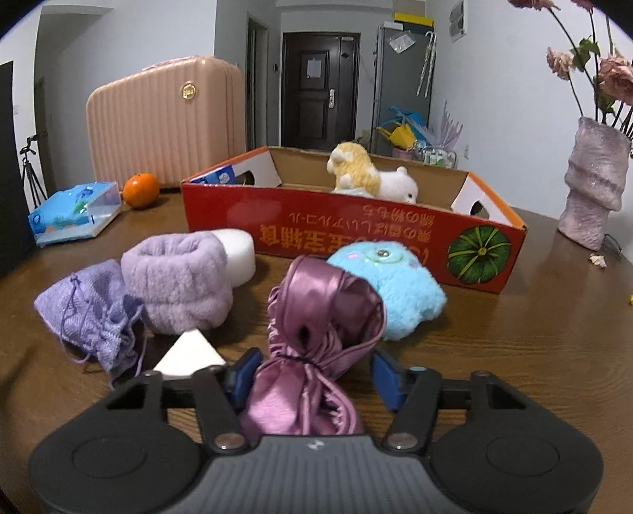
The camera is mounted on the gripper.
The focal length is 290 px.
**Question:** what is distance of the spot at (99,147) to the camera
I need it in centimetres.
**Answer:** 40.2 centimetres

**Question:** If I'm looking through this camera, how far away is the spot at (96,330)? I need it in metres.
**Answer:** 0.143 metres

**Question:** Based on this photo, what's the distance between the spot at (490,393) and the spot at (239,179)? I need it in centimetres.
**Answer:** 37.8 centimetres

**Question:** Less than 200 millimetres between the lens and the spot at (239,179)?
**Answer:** Nope

